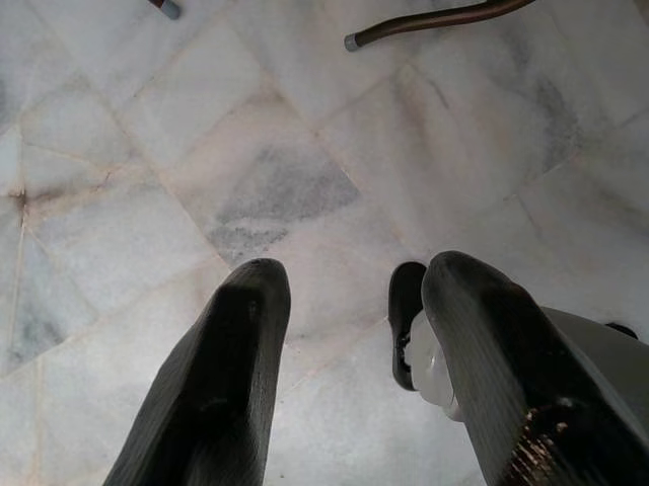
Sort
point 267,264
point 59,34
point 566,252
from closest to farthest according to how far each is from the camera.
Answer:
point 267,264, point 566,252, point 59,34

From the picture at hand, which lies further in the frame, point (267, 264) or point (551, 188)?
point (551, 188)

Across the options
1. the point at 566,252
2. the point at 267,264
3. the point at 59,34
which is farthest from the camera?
the point at 59,34

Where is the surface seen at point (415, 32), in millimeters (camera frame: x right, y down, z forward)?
(146, -357, 694)

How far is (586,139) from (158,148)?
715 mm

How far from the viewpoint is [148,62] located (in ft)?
2.382

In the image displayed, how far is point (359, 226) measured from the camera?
677 mm

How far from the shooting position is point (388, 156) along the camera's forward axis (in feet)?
2.238

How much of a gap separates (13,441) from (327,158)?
2.359 ft

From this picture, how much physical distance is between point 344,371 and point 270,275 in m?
0.610

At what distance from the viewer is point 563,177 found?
2.175 feet

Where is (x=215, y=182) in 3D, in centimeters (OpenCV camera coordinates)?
(-19.3, -10.3, 70.0)

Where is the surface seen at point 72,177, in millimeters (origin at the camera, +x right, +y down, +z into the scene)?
(-452, -116, 722)

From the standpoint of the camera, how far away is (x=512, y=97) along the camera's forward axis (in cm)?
67.9

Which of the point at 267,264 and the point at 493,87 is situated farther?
the point at 493,87

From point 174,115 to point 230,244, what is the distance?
0.814ft

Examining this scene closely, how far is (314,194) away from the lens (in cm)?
68.6

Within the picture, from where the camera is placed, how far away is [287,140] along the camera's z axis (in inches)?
27.39

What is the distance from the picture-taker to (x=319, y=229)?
0.681 m

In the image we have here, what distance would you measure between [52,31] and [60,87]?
10.9cm

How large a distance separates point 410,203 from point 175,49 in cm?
49.2

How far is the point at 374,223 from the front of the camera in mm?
675
